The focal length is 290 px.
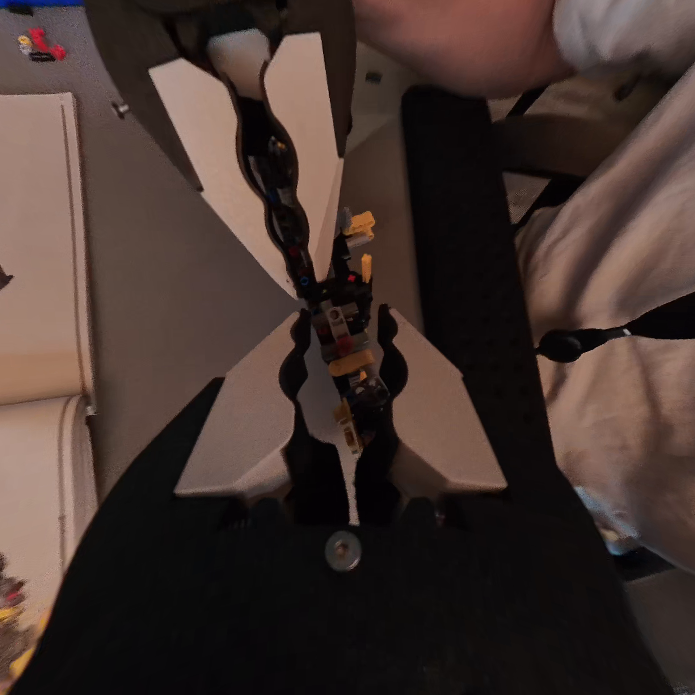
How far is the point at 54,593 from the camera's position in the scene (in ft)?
0.570

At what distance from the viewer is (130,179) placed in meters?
0.245

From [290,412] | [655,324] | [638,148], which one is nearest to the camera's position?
[290,412]

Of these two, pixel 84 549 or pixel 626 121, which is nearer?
pixel 84 549

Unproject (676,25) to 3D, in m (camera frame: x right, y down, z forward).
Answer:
(0.230, -0.225, 0.204)

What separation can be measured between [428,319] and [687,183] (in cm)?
19.3

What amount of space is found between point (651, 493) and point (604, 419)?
0.061m

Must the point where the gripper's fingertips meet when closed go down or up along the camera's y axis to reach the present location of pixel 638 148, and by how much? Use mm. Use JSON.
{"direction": "up", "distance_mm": 145}

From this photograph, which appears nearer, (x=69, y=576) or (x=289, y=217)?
(x=69, y=576)

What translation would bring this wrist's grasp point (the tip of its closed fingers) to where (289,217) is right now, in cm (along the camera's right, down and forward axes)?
(-3.1, -5.4, 0.2)

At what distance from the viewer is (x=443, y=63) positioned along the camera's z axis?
26.1 centimetres

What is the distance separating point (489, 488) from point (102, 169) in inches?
13.58

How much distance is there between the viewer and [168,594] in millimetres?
45

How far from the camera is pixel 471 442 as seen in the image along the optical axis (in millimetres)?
73

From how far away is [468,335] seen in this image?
250 millimetres

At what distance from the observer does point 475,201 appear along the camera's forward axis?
11.15 inches

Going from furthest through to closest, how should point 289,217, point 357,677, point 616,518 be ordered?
1. point 616,518
2. point 289,217
3. point 357,677

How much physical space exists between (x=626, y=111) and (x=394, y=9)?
2.003 m

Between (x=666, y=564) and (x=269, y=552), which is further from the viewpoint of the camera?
(x=666, y=564)

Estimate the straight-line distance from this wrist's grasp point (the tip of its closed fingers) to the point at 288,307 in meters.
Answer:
0.109

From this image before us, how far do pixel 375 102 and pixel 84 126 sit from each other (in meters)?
0.272

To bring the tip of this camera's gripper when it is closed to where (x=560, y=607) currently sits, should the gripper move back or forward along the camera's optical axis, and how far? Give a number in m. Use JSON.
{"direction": "back", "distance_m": 0.109}

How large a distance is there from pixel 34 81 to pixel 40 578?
380 mm

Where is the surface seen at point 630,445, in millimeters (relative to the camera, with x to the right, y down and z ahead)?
(235, 81, 243)

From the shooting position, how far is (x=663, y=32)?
0.688ft

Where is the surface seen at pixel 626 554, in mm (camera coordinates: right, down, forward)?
(322, 239, 337)

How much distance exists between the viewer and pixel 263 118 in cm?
14.7
